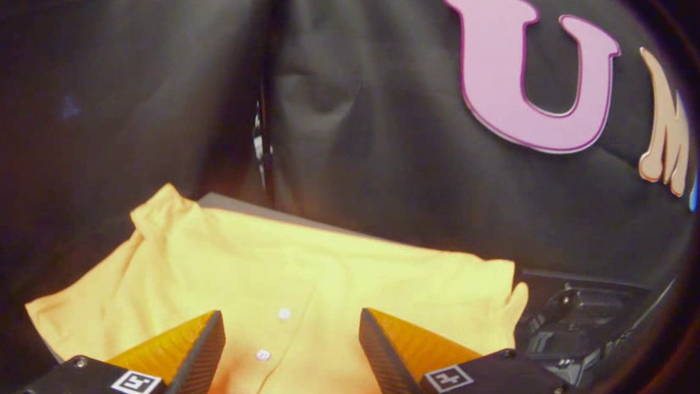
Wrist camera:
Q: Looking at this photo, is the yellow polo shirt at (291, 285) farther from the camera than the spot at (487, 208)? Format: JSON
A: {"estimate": false}
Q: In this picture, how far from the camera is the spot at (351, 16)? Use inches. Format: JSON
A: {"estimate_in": 16.1}
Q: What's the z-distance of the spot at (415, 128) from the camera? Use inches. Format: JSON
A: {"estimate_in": 19.5}
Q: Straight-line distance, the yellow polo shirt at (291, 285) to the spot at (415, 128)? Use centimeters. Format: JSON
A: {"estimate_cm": 39.9}
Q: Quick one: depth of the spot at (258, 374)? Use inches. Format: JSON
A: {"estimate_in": 5.5}
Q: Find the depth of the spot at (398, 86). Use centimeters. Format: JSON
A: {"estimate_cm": 46.3}
